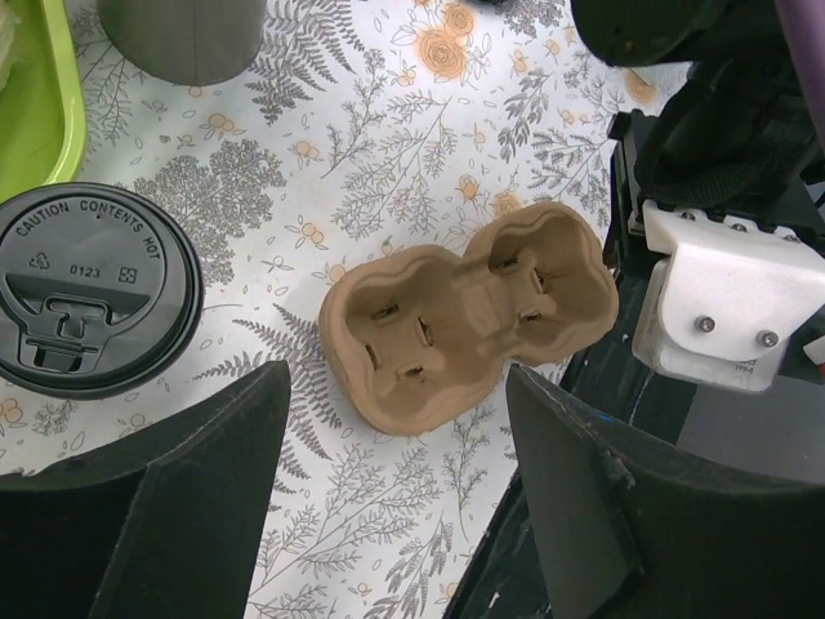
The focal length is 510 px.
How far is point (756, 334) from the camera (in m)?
0.159
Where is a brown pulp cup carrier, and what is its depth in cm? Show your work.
Position in the image: (422, 325)
Edge pixels: (444, 247), (494, 387)
Size in the image = √((494 − 444)² + (387 − 247)²) = 149 px
True size ≈ 9.3 cm
Depth = focal length × true size ÷ size in the image = 510 × 9.3 ÷ 149 = 31.8 cm
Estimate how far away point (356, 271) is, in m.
0.294
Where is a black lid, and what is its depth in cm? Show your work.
Position in the image: (101, 284)
Edge pixels: (101, 185), (101, 396)
Size in the image = 396 − 185 = 211 px
True size ≈ 8.6 cm
Depth = focal length × true size ÷ size in the image = 510 × 8.6 ÷ 211 = 20.8 cm
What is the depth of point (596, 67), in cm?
48.2
